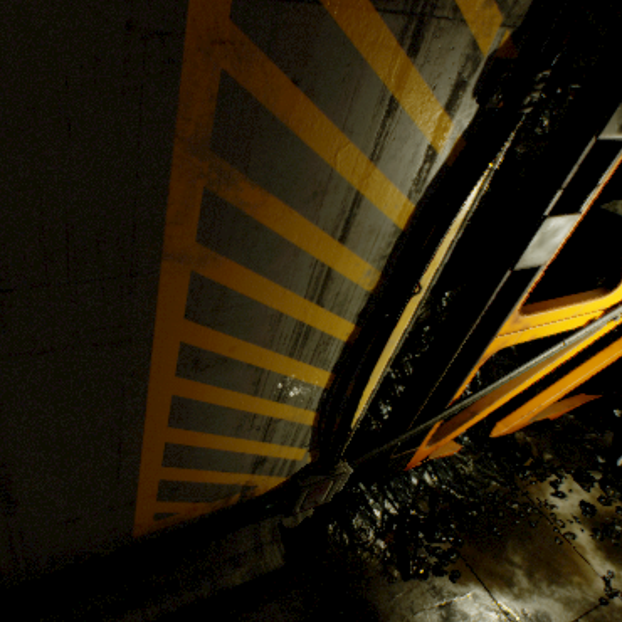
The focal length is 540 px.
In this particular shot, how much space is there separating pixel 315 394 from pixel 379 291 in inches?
39.4

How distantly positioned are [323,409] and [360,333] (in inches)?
32.1

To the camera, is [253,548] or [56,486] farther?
[253,548]

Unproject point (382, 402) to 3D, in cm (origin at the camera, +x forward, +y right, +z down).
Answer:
(689, 87, 118)

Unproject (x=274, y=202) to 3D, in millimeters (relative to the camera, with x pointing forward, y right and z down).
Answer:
(2792, -199, -535)

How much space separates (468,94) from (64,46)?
206cm

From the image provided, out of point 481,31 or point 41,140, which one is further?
point 481,31

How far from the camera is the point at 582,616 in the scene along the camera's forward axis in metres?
6.07

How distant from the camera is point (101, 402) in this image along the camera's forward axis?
3002 mm

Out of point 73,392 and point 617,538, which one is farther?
point 617,538

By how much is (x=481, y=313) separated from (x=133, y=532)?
3455mm

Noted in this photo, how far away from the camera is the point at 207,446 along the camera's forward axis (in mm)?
3917

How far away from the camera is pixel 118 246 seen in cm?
243

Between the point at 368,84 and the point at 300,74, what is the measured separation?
394 mm

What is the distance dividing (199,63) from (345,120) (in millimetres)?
824

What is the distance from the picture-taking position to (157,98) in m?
2.13

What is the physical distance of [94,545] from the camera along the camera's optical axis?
398 centimetres

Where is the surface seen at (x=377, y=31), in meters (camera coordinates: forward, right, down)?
(2.52, 0.26, -1.18)

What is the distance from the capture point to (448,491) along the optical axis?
22.4 feet

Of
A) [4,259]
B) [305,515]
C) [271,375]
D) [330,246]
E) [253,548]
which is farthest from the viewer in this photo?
[305,515]

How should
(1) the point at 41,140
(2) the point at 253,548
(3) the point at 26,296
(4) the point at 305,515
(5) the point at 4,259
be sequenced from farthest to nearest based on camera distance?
(4) the point at 305,515
(2) the point at 253,548
(3) the point at 26,296
(5) the point at 4,259
(1) the point at 41,140

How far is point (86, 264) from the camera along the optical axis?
2.39m

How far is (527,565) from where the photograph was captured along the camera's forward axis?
6.37 meters
